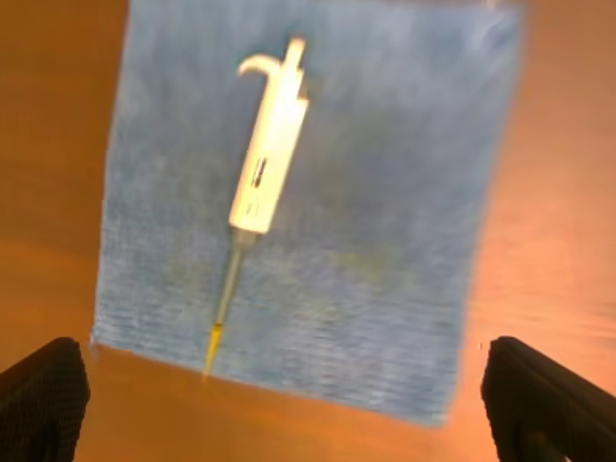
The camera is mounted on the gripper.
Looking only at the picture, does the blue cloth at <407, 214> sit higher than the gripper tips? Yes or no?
yes

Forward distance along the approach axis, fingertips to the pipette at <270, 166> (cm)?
about 26.6 cm

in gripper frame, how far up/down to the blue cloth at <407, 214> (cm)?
down: 11.3 cm

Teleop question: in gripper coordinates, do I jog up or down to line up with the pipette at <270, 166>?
down

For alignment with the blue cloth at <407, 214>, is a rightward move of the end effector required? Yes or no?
yes

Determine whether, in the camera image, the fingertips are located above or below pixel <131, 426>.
above

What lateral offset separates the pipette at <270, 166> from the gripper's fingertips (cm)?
left: 1.8 cm

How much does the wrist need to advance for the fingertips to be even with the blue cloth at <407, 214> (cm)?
about 25.8 cm

